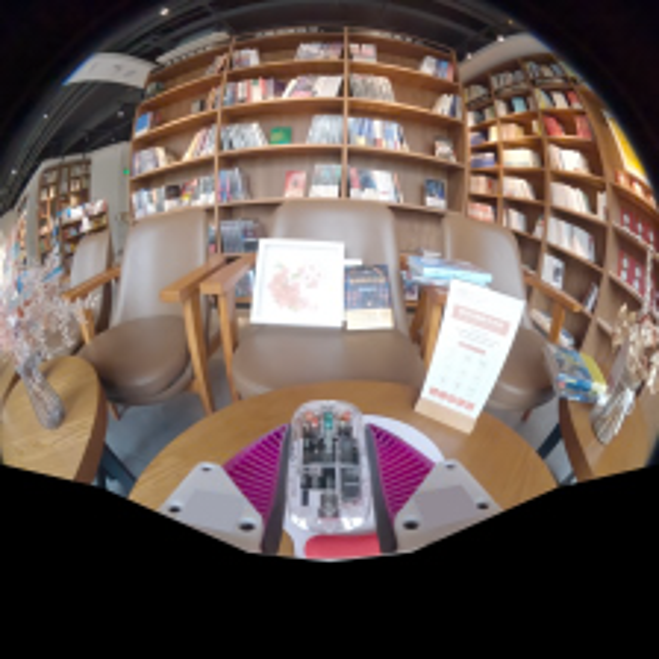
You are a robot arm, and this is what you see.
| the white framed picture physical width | 29.3 centimetres. |
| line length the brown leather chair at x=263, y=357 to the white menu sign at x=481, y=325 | 53.7 centimetres. |
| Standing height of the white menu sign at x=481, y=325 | 21.1 centimetres. |
